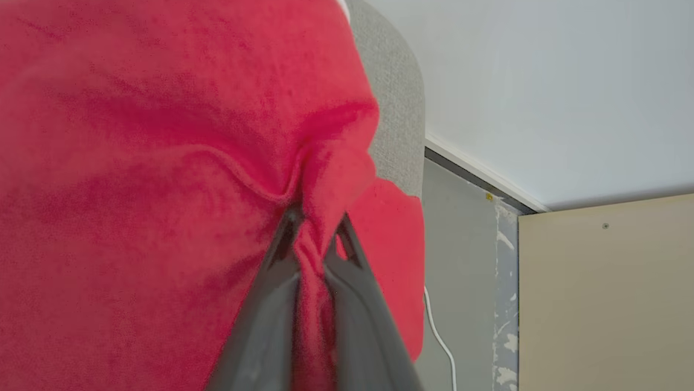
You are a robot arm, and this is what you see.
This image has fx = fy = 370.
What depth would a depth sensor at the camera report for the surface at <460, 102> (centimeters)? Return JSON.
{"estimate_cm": 66.3}
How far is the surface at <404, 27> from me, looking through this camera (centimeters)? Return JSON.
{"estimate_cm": 52.7}
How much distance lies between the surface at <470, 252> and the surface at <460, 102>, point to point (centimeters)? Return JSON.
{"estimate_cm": 43.2}
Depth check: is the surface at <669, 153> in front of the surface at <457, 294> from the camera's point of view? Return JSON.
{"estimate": true}
